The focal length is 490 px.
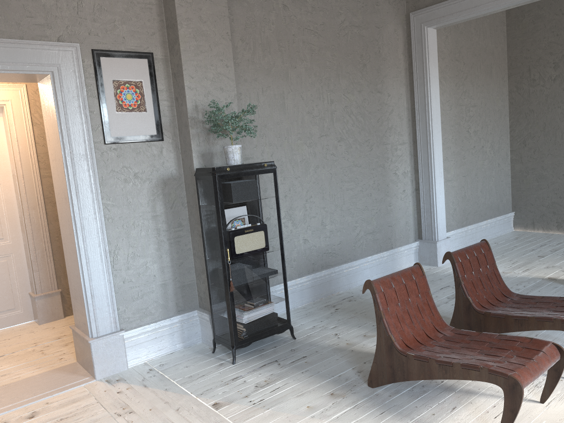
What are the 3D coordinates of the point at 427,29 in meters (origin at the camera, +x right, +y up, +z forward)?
(1.40, 2.06, 5.51)

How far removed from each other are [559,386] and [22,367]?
3.91 metres

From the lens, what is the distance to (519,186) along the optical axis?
7.38 metres

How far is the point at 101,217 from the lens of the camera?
3.55m

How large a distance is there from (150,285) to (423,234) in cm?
341

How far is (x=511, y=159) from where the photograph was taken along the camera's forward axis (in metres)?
7.41

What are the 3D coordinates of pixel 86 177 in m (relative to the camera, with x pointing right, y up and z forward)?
(-1.55, 0.24, 3.48)

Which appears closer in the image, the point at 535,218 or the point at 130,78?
the point at 130,78

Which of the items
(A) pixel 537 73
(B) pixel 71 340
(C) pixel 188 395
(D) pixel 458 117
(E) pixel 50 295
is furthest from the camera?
(A) pixel 537 73

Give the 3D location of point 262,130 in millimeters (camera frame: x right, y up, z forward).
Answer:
(-367, 744, 4467)

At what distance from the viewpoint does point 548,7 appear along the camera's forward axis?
669 centimetres

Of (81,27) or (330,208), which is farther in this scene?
(330,208)

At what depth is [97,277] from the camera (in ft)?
11.7

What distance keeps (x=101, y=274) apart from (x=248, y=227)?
1123mm

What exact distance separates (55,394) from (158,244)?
1259 millimetres

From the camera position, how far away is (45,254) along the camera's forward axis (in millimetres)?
4981

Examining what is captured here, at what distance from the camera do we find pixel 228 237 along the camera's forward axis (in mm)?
3556

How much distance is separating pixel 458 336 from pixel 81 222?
8.76 ft

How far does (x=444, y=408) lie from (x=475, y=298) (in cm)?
95

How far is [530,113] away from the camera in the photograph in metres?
7.09

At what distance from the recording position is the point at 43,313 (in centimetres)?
497

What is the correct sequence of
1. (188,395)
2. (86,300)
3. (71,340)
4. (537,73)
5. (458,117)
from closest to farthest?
(188,395) < (86,300) < (71,340) < (458,117) < (537,73)

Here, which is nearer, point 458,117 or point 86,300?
point 86,300
